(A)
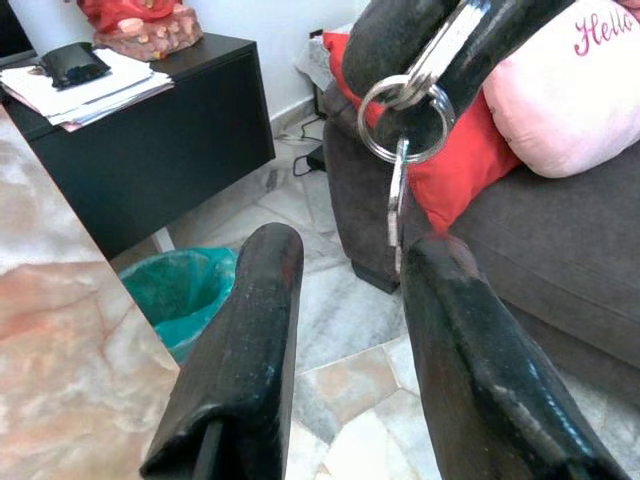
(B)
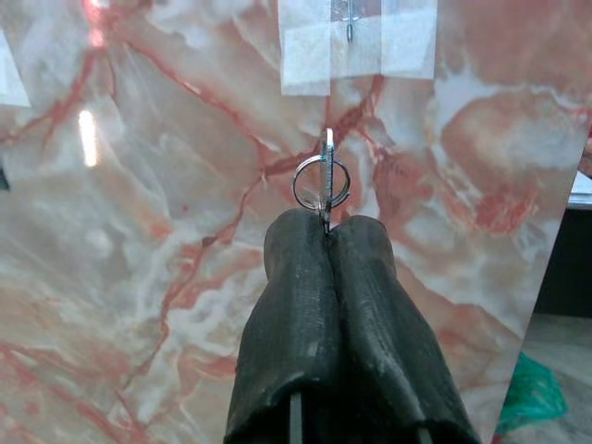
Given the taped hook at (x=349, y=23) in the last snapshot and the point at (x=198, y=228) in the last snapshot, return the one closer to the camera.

taped hook at (x=349, y=23) in the last snapshot

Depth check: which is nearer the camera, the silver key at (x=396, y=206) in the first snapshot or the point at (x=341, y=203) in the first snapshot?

silver key at (x=396, y=206) in the first snapshot

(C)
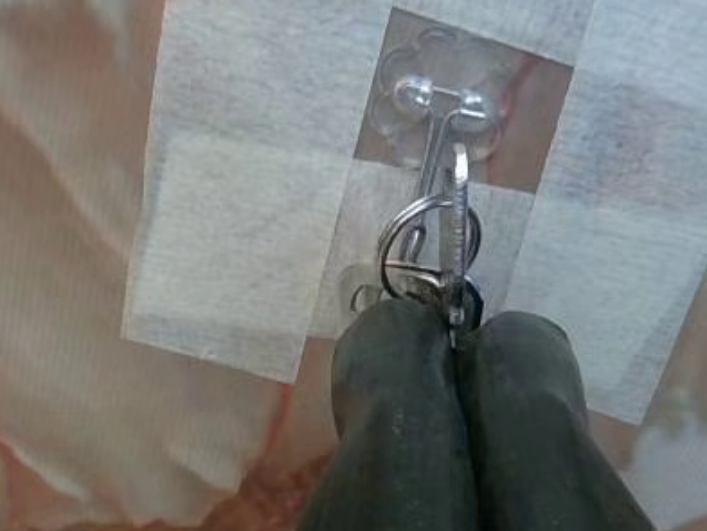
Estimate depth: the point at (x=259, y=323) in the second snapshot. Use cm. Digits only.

6.4

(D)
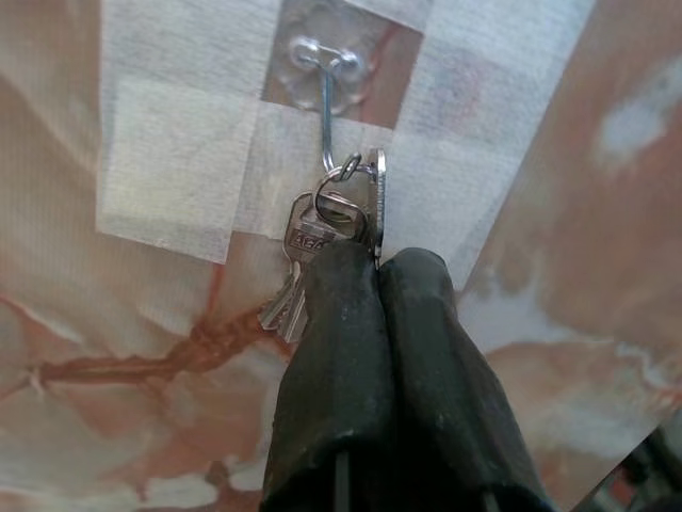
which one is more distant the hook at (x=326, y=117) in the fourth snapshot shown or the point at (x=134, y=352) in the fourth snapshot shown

point at (x=134, y=352) in the fourth snapshot shown

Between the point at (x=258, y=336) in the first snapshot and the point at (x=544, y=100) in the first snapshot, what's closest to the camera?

point at (x=258, y=336) in the first snapshot

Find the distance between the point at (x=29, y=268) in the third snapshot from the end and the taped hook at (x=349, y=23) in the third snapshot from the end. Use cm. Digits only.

36.3

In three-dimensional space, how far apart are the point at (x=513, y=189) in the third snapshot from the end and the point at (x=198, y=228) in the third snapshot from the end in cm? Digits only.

25.0

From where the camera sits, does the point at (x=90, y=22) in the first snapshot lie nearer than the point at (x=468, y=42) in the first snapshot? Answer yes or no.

no

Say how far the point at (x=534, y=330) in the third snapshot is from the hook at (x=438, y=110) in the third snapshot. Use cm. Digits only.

4.1

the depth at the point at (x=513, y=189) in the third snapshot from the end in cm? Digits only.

27.3

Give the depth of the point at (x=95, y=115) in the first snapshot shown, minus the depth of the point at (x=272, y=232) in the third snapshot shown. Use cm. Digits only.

59.2

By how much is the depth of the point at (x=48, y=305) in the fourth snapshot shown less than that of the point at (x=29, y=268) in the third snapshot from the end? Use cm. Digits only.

23.4

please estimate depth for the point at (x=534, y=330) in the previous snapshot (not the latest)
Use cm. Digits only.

10.8

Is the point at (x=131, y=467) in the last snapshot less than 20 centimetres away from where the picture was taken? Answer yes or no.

yes

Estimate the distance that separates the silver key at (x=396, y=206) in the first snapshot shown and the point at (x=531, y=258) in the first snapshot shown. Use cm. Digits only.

67.5

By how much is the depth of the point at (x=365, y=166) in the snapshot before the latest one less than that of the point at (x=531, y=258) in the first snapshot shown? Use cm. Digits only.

55.3

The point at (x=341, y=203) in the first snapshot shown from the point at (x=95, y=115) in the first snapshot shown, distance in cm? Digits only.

53.6

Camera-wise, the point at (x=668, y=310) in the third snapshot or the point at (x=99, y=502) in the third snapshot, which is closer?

point at (x=668, y=310) in the third snapshot

